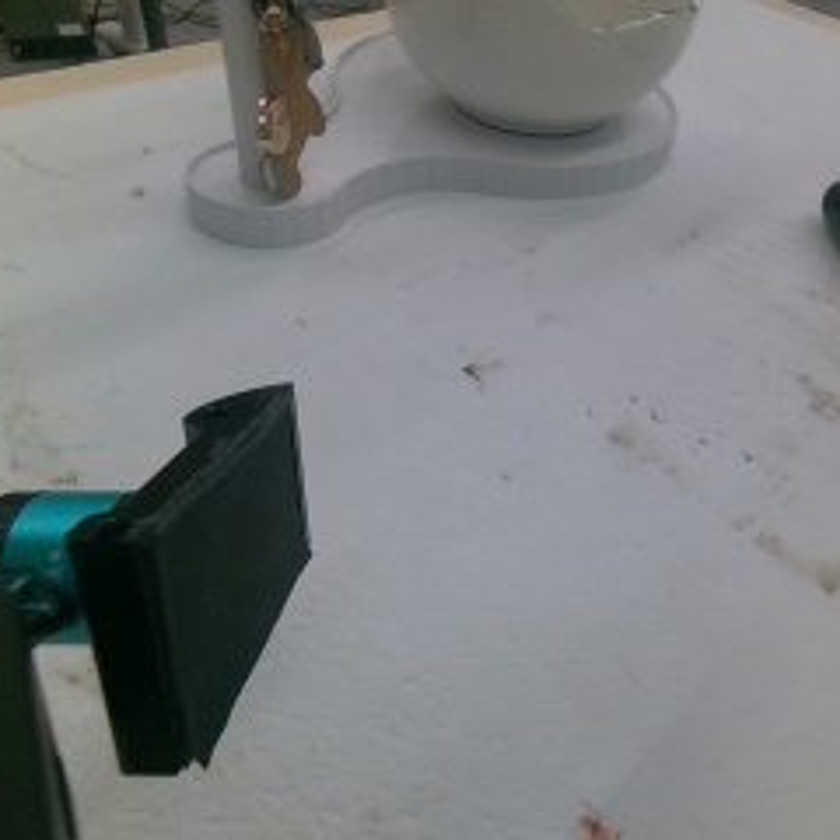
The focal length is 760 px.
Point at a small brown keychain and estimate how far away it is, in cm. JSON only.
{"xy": [292, 113], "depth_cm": 25.7}
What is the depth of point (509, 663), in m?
0.17
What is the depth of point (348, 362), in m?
0.23
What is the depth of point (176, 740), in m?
0.07
